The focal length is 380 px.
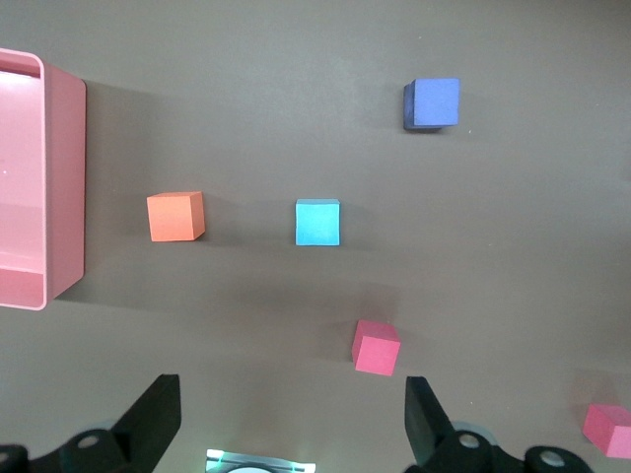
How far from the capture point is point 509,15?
1.737 feet

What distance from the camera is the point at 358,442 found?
0.69 meters

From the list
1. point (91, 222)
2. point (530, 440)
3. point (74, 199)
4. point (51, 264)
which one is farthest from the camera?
point (530, 440)

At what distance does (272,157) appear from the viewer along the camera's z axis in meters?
0.57

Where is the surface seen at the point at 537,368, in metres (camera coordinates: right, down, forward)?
(0.380, 0.221, 0.657)

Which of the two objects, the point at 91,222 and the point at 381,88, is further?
the point at 91,222

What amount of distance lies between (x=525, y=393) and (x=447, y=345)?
0.18 m

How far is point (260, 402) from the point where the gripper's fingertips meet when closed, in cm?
55.2

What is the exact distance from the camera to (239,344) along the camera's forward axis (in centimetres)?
63.7

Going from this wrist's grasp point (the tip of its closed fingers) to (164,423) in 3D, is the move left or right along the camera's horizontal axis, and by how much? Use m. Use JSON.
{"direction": "left", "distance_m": 0.045}

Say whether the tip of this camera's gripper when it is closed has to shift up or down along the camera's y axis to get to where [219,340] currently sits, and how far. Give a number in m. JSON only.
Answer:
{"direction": "down", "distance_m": 0.104}

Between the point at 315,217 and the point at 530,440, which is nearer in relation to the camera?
the point at 315,217

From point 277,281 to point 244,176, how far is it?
0.564 ft

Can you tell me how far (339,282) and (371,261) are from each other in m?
0.06

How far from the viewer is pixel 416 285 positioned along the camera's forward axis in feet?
2.03

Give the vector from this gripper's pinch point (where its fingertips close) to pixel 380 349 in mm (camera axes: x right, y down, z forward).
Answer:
(103, 102, 413)

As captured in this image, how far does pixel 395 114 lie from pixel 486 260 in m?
0.27

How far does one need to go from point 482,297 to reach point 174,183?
0.52 m

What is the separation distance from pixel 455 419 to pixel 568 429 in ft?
0.68

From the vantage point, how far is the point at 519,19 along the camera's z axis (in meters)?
0.53

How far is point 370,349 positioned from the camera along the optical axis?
577 mm

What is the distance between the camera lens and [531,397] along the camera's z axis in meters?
0.67

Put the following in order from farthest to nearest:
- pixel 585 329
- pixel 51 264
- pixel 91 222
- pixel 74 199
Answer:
pixel 585 329 → pixel 91 222 → pixel 74 199 → pixel 51 264

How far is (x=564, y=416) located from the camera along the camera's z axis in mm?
679

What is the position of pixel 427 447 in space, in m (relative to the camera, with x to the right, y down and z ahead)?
(0.034, 0.065, 0.120)

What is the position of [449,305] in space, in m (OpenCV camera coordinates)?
(0.215, 0.107, 0.628)
